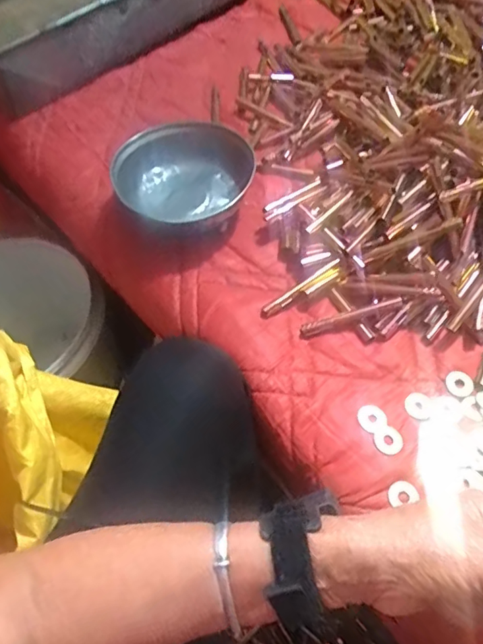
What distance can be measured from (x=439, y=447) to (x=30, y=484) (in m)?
0.34

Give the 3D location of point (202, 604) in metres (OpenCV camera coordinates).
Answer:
(-0.022, 0.159, 0.281)

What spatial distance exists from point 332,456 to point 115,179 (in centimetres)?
34.2

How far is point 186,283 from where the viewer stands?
48.0 centimetres

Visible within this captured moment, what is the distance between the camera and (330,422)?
40.0 centimetres

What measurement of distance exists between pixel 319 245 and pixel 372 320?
0.294 ft

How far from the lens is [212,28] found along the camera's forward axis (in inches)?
28.01

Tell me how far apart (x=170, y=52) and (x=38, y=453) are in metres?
0.56

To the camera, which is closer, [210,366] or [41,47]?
[210,366]

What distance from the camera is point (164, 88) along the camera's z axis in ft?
2.21

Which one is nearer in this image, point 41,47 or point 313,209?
point 313,209

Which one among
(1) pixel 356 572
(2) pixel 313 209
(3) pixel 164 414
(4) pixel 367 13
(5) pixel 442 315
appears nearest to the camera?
(1) pixel 356 572

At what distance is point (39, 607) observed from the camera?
272 millimetres

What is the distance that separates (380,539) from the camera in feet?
0.89

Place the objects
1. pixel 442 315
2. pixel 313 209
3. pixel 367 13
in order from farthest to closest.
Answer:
pixel 367 13 → pixel 313 209 → pixel 442 315

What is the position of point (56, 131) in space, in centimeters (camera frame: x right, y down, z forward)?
(-23.0, -23.5, 61.9)

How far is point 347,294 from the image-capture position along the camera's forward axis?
1.517ft

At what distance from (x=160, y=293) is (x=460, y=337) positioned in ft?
0.91

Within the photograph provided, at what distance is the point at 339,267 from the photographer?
0.47 metres

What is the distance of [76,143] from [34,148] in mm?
52

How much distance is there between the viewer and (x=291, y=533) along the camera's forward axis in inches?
11.16

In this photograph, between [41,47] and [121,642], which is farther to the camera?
[41,47]

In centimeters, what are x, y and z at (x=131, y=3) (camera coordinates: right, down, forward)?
(-13.1, -38.2, 59.9)
